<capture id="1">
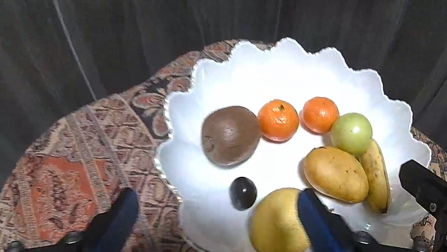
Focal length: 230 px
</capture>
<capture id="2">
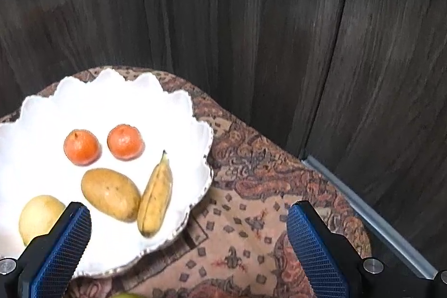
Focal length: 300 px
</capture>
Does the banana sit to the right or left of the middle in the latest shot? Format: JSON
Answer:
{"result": "left"}
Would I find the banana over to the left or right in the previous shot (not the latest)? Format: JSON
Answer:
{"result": "right"}
